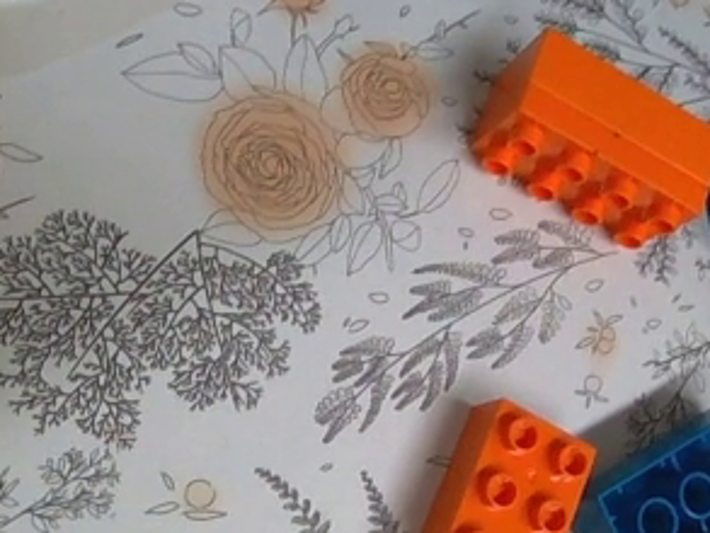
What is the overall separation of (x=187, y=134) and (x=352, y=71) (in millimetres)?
53

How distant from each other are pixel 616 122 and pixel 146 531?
0.166m

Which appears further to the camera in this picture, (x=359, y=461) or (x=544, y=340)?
(x=544, y=340)

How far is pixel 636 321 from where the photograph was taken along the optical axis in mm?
289

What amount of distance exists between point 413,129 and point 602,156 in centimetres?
5.5

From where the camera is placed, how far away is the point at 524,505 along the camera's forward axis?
241 millimetres

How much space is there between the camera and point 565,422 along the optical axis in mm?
272

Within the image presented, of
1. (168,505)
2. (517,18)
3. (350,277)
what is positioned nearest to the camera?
(168,505)

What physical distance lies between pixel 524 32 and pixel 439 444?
0.438 feet

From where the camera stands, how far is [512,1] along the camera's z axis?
11.95 inches

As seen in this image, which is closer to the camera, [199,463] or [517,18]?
[199,463]

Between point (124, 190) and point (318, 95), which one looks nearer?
point (124, 190)

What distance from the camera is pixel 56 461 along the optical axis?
226mm

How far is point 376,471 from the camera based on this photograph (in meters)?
0.250

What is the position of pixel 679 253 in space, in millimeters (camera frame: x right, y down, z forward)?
(105, -4, 301)

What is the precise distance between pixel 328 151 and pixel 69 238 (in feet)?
0.244

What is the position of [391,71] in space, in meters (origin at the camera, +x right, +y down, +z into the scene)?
(0.011, -0.057, 0.283)

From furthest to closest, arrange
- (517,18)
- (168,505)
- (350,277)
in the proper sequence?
1. (517,18)
2. (350,277)
3. (168,505)

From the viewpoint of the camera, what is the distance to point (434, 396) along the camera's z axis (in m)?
0.261

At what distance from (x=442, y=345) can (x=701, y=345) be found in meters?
0.090

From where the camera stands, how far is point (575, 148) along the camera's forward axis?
10.30 inches

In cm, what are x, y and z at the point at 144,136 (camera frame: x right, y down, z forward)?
(-5.5, -3.3, 25.4)

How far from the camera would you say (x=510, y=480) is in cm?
23.8
